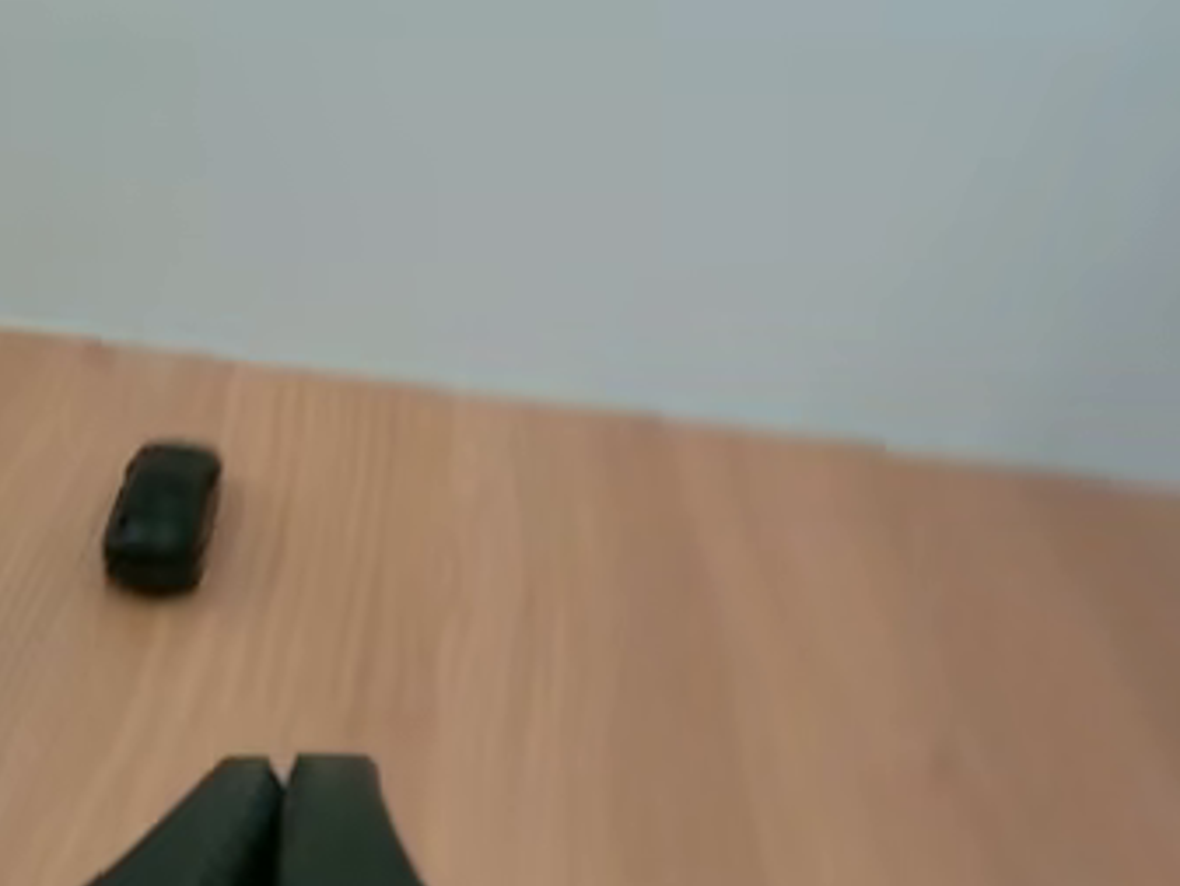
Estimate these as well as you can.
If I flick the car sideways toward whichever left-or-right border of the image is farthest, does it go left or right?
right
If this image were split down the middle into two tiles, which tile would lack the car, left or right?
right
